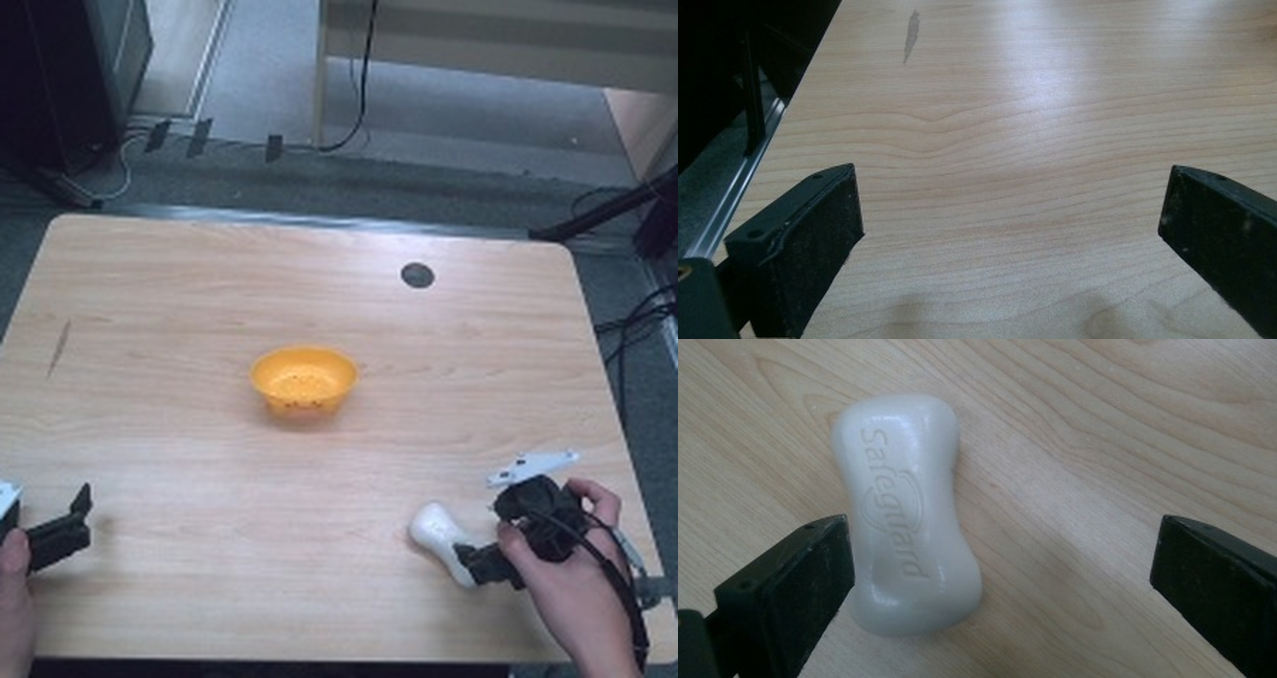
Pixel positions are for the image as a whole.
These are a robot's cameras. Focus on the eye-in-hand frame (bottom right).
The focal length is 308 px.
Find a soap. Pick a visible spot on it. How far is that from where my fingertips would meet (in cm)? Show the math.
Where the fingertips would meet: at (1001, 526), depth ≈ 11.2 cm
Soap: at (906, 530), depth ≈ 10.6 cm
Ahead = object depth - fingertip depth = 10.6 - 11.2 = -0.6 cm
Right of the fingertips ≈ -3.3 cm
Down from the fingertips ≈ 0.1 cm
Straight-line distance = sqrt(ahead^2 + right^2 + down^2) = sqrt((-0.6)^2 + (-3.3)^2 + 0.1^2) = 3.4 cm
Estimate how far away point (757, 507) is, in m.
0.139
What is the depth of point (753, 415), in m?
0.144
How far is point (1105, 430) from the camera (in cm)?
14.1
